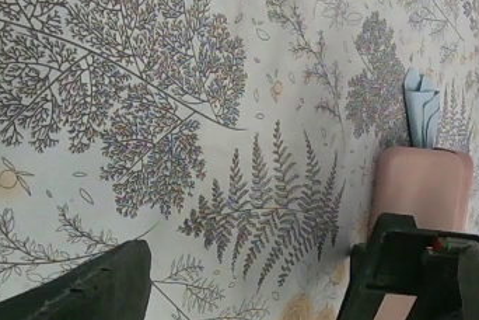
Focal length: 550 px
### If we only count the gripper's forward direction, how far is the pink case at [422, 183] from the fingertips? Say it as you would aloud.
Nineteen centimetres

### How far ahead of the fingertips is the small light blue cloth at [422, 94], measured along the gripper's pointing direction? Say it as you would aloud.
Twenty-seven centimetres

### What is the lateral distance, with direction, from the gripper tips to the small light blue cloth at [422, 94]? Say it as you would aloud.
Ten centimetres right

